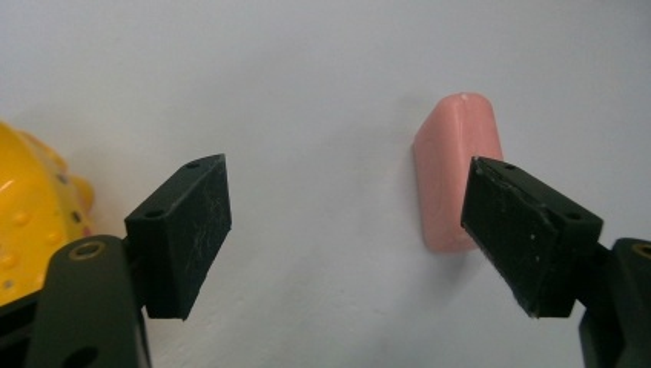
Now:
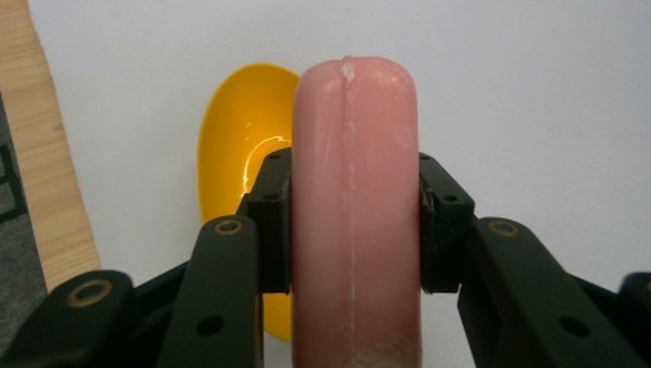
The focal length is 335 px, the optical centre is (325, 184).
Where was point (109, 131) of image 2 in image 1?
out of view
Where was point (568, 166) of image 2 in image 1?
[353, 136]
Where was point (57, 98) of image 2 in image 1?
out of view
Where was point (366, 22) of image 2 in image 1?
[131, 52]
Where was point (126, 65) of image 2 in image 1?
out of view
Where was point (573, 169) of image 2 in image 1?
[358, 138]
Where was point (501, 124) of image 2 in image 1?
[279, 115]
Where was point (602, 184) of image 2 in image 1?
[390, 145]
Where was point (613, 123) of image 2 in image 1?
[391, 85]
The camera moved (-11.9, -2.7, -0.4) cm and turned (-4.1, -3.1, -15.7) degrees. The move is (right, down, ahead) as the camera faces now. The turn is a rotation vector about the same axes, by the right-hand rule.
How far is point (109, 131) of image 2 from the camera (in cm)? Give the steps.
Match in image 1: out of view, so can't triangulate
Estimated depth ~ 20.3 cm
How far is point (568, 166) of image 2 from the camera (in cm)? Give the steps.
Match in image 1: (353, 136)
Lens distortion: small
With the camera's turn undone = (353, 136) rotated by (4.1, 3.1, 15.7) degrees = (387, 123)
Disparity in x = 387 - 568 = -181 px
Pixels from centre = 387 - 325 = 62 px
Depth = (focal length * move right - pixels from centre * move ahead) / disparity = (335 * (-11.9) - 62 * (-0.4)) / (-181) = (-3986.5 - (-24.8)) / (-181) = -3961.7 / (-181) = 21.9 cm
